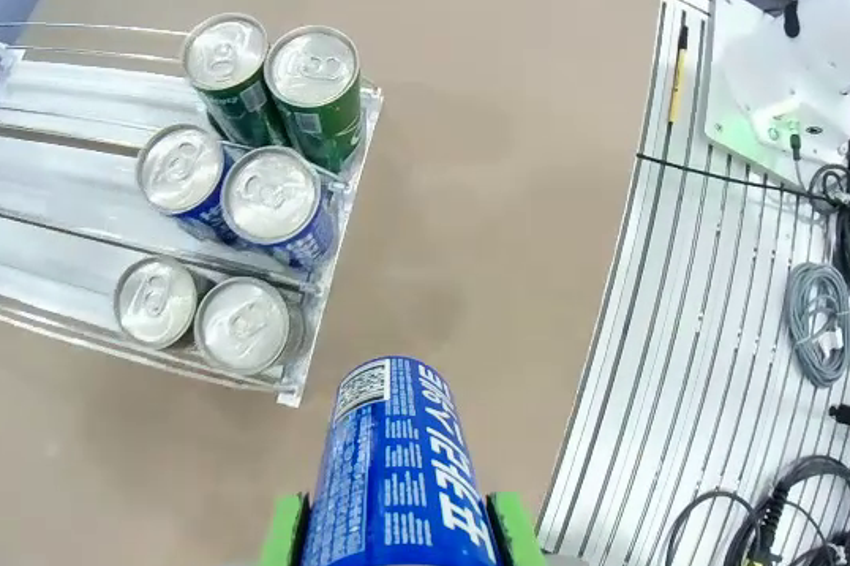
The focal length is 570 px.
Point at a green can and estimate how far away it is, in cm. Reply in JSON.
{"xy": [313, 70], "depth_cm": 28.5}
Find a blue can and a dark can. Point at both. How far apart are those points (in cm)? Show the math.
Blue can: at (184, 165), depth ~ 28.3 cm
Dark can: at (275, 198), depth ~ 28.5 cm
Offset in the image plane ~ 5.6 cm
Depth offset = 28.5 - 28.3 = 0.2 cm
Total distance = sqrt(offset in the image plane**2 + depth offset**2) = sqrt(5.6**2 + 0.2**2) = 5.6 cm
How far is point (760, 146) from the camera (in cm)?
57.0
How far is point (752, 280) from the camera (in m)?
0.58
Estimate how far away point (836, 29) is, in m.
0.38
